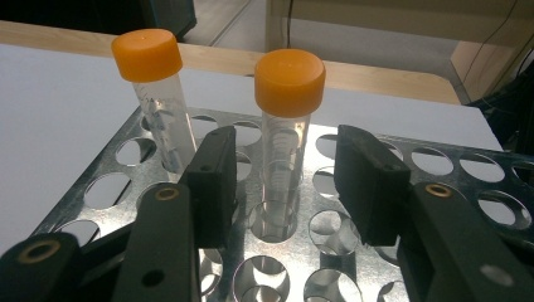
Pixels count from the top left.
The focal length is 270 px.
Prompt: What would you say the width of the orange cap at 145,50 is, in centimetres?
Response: 2.0 cm wide.

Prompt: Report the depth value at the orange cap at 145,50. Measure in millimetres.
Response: 84 mm.

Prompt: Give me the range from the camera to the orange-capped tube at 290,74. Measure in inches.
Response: 3.0 in, roughly.

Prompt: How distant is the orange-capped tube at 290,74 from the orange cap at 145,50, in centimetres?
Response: Just about 4.6 cm.

